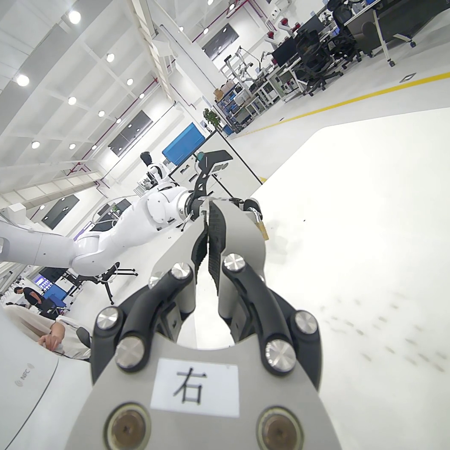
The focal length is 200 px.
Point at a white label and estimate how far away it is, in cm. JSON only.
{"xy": [186, 386], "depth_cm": 5.0}
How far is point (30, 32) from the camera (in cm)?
251.2
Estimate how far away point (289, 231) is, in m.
0.390
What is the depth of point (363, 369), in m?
0.170
